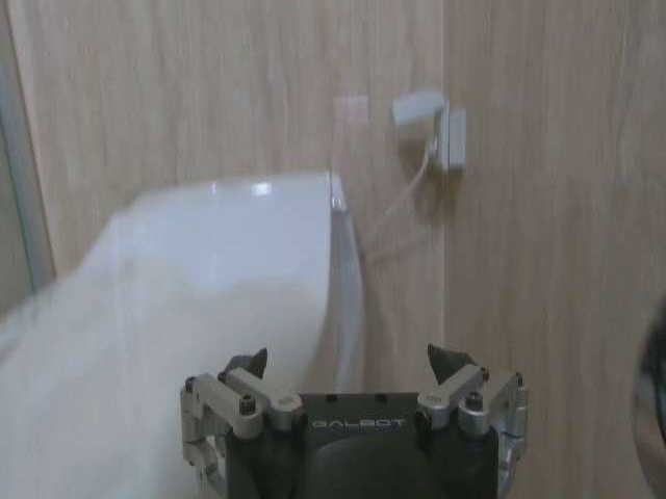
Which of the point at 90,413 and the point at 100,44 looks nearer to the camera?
the point at 90,413

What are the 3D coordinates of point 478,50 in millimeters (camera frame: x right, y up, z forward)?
(294, 318, 700)

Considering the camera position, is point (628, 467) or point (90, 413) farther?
point (628, 467)

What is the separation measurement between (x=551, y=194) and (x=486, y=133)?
0.221 m

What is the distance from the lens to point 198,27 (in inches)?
31.88

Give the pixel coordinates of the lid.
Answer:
[209, 281]

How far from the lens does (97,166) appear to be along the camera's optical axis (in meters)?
0.829

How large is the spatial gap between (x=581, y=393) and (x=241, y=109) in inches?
31.10

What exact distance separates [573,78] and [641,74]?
99 mm

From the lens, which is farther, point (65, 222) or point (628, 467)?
point (65, 222)

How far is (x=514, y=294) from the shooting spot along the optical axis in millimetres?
592

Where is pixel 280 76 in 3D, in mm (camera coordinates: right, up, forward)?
(-138, 326, 826)

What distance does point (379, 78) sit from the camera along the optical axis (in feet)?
2.714

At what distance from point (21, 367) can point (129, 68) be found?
651mm

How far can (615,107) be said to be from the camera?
14.19 inches

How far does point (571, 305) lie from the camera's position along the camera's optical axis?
1.450 feet

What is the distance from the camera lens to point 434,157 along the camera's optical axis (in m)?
0.761

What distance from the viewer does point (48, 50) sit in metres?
0.802
